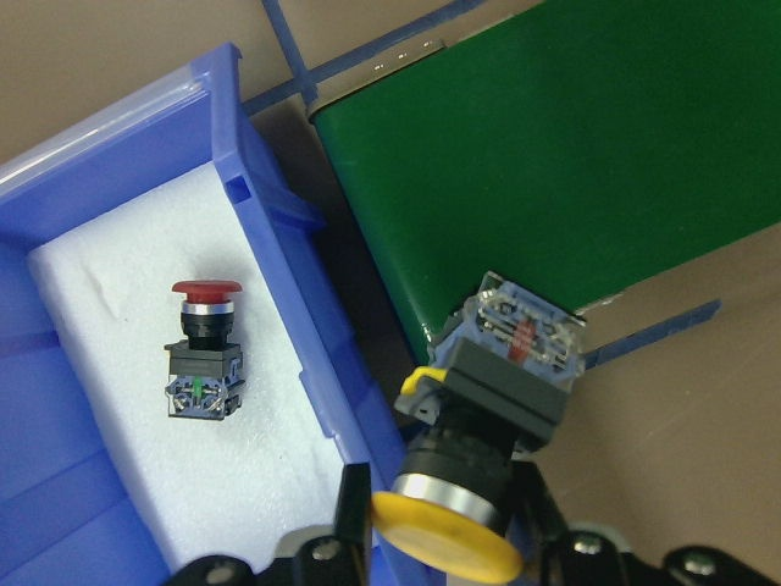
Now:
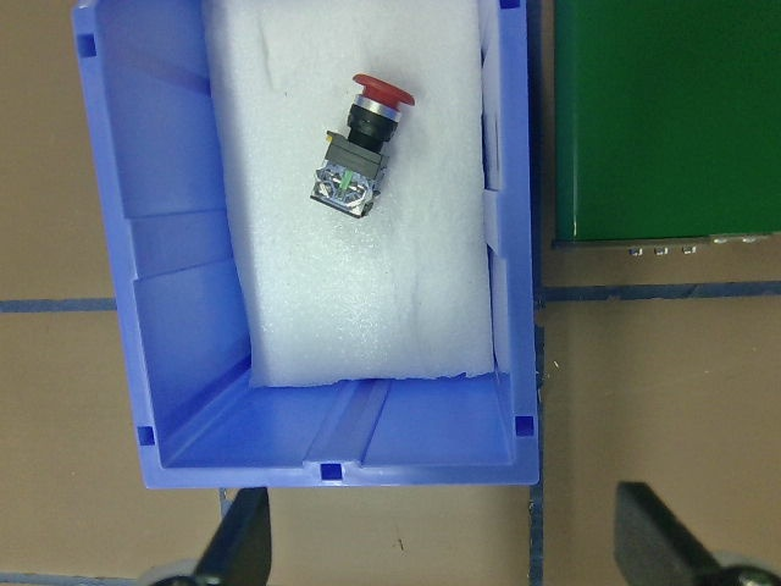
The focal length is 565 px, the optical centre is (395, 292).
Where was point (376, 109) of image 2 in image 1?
[204, 310]
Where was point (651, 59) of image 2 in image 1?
[428, 175]
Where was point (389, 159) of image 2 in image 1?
[242, 345]
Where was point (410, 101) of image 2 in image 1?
[237, 288]
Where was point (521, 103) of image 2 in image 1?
[283, 281]
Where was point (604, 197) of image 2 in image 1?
[441, 318]
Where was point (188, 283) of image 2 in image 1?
[66, 553]
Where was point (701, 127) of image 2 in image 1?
[503, 219]
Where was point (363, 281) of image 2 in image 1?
[260, 474]
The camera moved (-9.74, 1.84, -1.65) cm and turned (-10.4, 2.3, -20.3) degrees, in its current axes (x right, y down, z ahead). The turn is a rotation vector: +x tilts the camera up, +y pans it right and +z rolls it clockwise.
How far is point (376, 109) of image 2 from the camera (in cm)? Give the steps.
Same point in image 1: (204, 310)
Lens distortion: small
Corrected for the turn = (204, 310) rotated by (10.4, -2.3, 20.3) degrees = (199, 134)
Disparity in x = 199 - 376 = -177 px
Pixels from centre = 199 - 395 = -196 px
Depth = (focal length * move right - pixels from centre * move ahead) / disparity = (565 * (-9.74) - (-196) * (-1.65)) / (-177) = (-5503.1 - 323.4) / (-177) = -5826.5 / (-177) = 32.9 cm
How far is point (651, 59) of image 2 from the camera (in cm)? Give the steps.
Same point in image 1: (428, 175)
Lens distortion: small
Corrected for the turn = (428, 175) rotated by (10.4, -2.3, 20.3) degrees = (466, 81)
Disparity in x = 466 - 651 = -185 px
Pixels from centre = 466 - 395 = 71 px
Depth = (focal length * move right - pixels from centre * move ahead) / disparity = (565 * (-9.74) - 71 * (-1.65)) / (-185) = (-5503.1 - (-117.15)) / (-185) = -5385.95 / (-185) = 29.1 cm
